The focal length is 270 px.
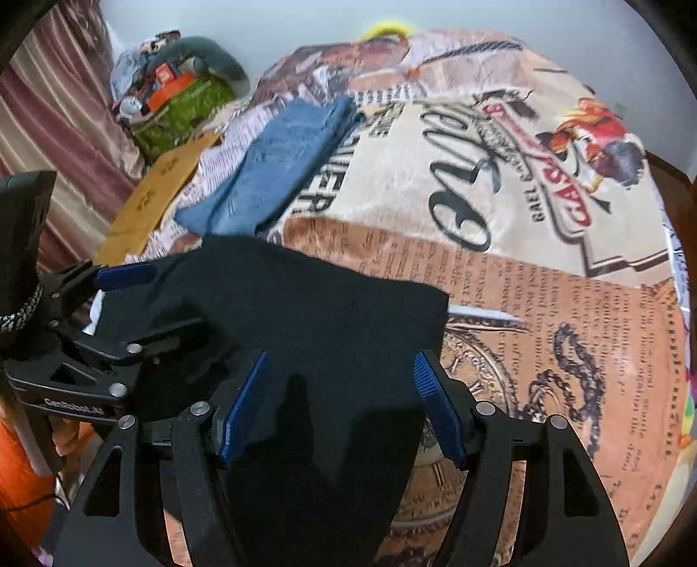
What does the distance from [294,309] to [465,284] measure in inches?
5.16

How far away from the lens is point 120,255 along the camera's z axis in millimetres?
492

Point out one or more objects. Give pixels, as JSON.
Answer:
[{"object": "curtain", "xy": [52, 131]}]

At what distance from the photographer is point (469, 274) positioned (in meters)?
0.197

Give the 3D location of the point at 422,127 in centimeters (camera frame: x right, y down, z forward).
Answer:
(8.8, -17.4, 24.2)

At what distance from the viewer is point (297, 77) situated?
455 millimetres

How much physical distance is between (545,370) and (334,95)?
0.545 meters

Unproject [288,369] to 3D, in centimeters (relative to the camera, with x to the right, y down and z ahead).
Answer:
(-3.1, 4.8, 15.6)

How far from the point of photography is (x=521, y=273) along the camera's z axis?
0.595 feet

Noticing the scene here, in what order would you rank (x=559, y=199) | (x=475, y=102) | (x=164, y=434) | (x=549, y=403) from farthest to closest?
(x=475, y=102) → (x=559, y=199) → (x=549, y=403) → (x=164, y=434)

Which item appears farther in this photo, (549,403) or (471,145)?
(471,145)

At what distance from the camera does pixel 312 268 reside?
203mm

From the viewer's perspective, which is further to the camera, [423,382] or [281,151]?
[281,151]

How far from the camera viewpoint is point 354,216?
226mm

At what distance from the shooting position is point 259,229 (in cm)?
27.4

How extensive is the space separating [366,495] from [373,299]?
121 millimetres

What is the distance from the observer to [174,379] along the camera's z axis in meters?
0.162

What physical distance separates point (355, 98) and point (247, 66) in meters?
1.275
